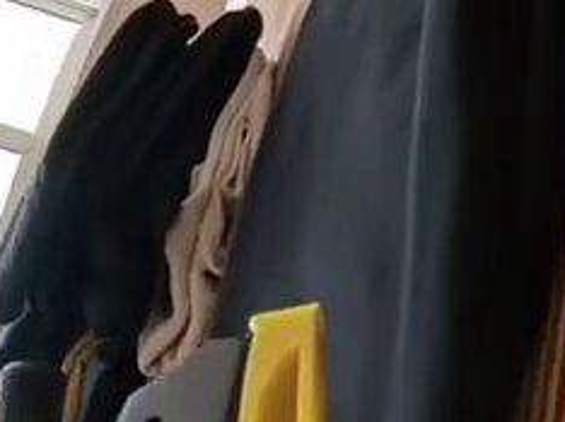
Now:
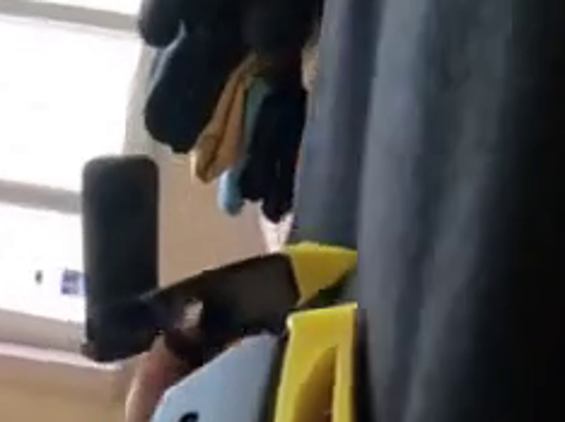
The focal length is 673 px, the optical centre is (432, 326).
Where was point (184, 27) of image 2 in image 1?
[28, 304]
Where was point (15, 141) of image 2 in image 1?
out of view
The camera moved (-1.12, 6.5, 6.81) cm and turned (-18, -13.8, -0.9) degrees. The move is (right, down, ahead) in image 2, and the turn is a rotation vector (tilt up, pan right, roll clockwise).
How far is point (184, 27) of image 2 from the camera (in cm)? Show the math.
In image 1: (28, 304)
Lens distortion: too large to triangulate
Estimated depth ~ 60.9 cm
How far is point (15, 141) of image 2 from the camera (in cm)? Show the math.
In image 1: out of view, so can't triangulate
Estimated depth ~ 163.2 cm
